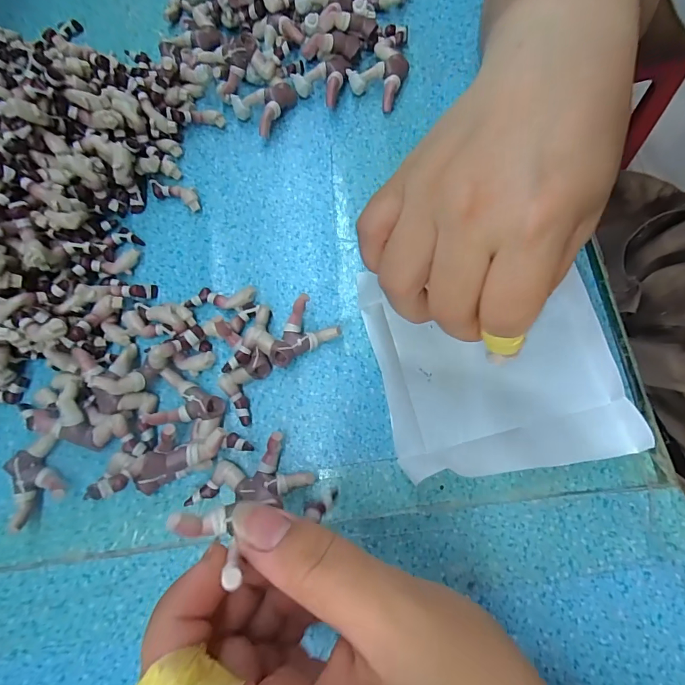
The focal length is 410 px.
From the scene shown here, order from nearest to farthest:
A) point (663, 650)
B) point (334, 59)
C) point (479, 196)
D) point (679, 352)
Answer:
point (479, 196) → point (663, 650) → point (334, 59) → point (679, 352)

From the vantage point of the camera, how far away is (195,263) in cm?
23.2

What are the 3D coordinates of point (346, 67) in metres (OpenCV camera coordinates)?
(0.002, -0.169, 0.250)

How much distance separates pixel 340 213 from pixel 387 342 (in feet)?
0.271

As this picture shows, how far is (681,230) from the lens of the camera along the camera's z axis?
0.348 meters

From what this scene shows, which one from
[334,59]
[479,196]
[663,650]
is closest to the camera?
[479,196]

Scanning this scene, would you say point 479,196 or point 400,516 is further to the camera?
point 400,516

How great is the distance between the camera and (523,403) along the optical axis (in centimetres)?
20.5

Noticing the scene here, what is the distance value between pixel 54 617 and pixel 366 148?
0.290m

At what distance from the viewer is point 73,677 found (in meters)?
0.178

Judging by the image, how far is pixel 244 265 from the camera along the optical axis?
0.757ft

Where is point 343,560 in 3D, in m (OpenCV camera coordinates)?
(0.000, 0.063, 0.117)

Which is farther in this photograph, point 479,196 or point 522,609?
point 522,609

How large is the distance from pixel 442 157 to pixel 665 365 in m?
0.258

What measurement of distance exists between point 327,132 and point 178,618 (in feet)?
0.826

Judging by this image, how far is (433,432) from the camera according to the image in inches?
7.95

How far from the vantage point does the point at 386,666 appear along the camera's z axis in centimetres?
10.1

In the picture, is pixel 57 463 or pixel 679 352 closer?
pixel 57 463

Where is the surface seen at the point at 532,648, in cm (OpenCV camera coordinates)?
(8.3, 13.4, 17.7)

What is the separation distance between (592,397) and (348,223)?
157 mm

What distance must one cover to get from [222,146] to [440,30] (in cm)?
16.5

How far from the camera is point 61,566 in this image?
0.624 ft

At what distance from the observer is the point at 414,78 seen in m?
0.264
